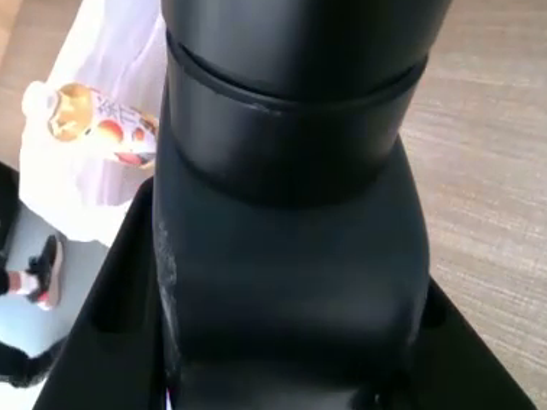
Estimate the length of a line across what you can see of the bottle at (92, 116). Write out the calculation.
True size ≈ 5.9 cm
Endpoints: (83, 144), (100, 95)
Size in the image = √((100 - 83)² + (144 - 95)²) = 52 px
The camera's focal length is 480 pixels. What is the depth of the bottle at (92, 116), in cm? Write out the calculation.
Depth = focal length · true size / size in the image = 480 · 5.9 / 52 = 54.5 cm
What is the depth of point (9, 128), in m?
0.932
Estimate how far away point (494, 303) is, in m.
0.358
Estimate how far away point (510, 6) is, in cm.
40.4
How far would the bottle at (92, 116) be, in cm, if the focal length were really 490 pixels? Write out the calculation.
Depth = focal length · true size / size in the image = 490 · 5.9 / 52 = 55.6 cm
